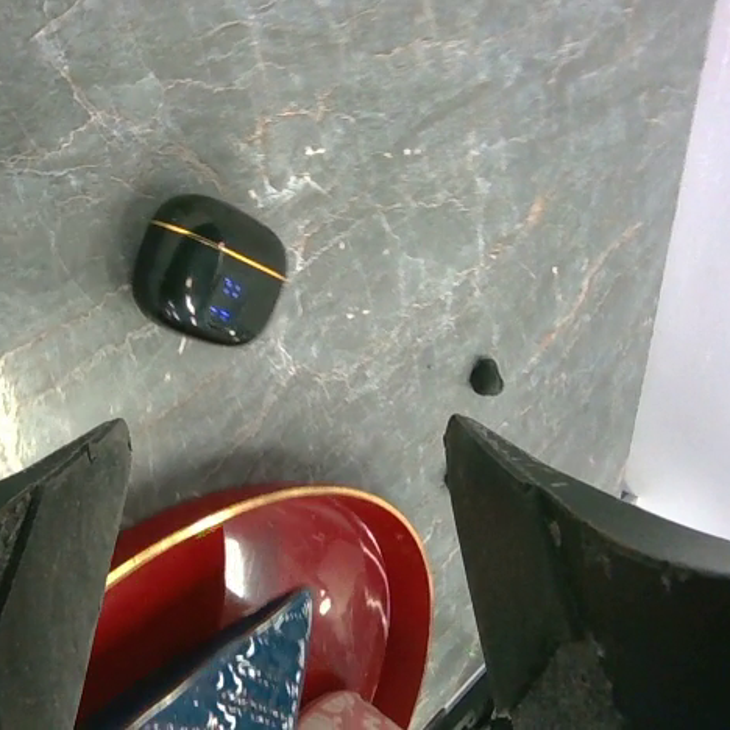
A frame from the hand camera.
Distance of the red plate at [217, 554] from the gripper fingertips? Round it. Don't use digits. Twelve centimetres.
